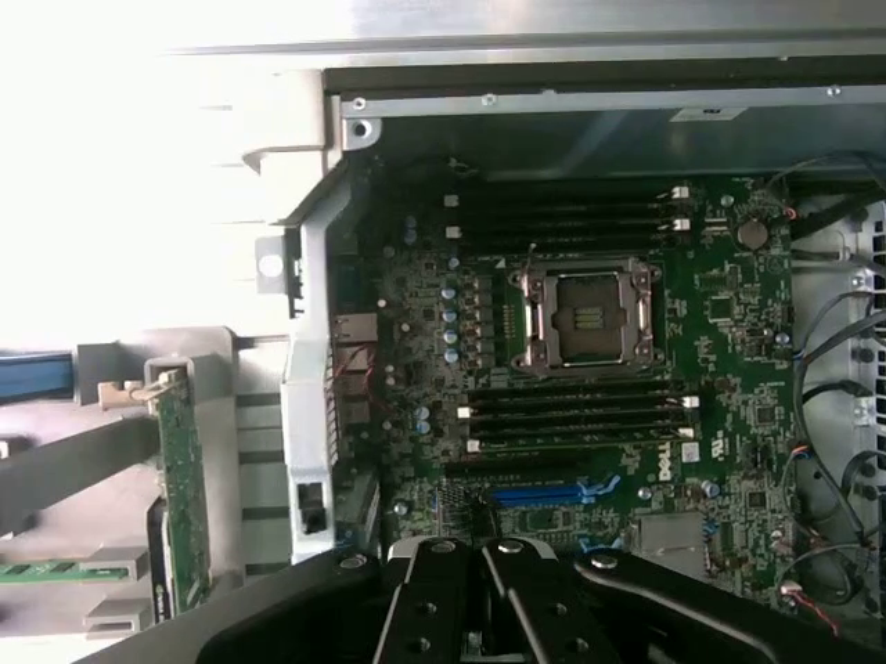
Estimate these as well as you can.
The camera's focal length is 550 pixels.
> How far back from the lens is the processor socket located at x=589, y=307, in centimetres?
36.0
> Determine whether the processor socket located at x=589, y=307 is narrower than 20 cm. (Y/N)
Y.
